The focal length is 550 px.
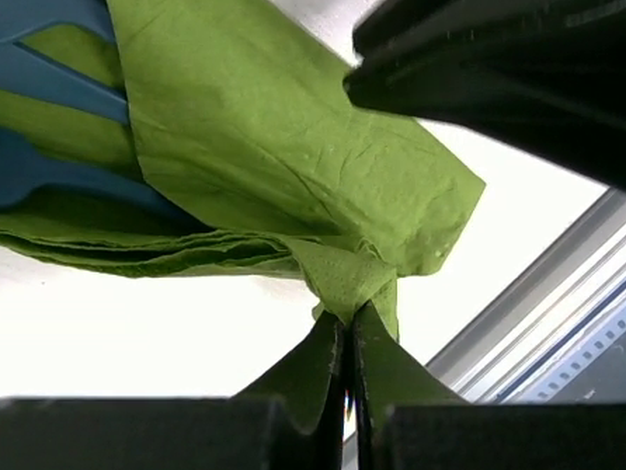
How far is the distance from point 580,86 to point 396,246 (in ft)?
0.35

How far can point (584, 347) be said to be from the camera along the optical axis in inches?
14.44

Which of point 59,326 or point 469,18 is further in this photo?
point 59,326

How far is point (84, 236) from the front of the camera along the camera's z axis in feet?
0.40

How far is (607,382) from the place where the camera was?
43.8 centimetres

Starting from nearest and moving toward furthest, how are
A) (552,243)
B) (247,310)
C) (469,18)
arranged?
(469,18), (247,310), (552,243)

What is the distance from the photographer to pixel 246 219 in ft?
0.49

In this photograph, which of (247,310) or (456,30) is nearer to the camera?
(456,30)

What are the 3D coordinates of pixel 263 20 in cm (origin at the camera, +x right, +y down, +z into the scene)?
(-1.2, -5.2, 13.4)

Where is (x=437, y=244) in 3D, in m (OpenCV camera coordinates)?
(0.047, 0.004, 0.205)

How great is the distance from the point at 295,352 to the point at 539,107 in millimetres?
64

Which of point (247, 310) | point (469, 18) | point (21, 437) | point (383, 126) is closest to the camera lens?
point (21, 437)

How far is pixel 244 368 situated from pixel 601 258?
21.3 cm

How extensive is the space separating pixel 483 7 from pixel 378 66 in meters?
0.03

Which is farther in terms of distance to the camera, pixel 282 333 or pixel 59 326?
pixel 282 333

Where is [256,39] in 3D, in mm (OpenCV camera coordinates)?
(-14, -47, 132)

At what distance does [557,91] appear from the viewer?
90 millimetres

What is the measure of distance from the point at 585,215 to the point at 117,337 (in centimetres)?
22.3

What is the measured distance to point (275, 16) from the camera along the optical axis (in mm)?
137

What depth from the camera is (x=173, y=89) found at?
125 millimetres

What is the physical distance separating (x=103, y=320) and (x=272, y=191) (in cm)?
7.2

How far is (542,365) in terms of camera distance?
354 millimetres

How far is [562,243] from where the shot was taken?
273 mm
